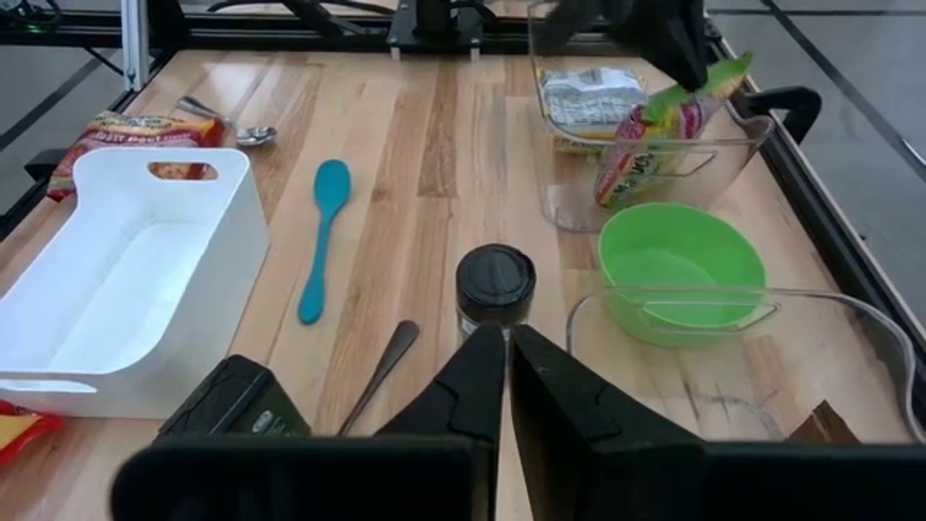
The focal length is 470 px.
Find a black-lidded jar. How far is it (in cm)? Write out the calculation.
Location: (497, 275)
Endpoints: (456, 291), (533, 291)
Apparent size = 533 − 456 = 77 px
Physical size ≈ 4.1 cm
Distance from the camera = focal length × physical size ÷ apparent size = 470 × 4.1 ÷ 77 = 25.0 cm
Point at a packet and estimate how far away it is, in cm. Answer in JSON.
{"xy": [673, 116], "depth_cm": 33.9}
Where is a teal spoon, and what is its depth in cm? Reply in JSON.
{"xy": [333, 175], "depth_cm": 45.6}
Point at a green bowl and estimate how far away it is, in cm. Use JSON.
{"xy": [670, 246], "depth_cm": 39.5}
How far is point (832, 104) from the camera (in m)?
2.241
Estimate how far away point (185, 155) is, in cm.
37.0
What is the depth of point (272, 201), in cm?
45.2
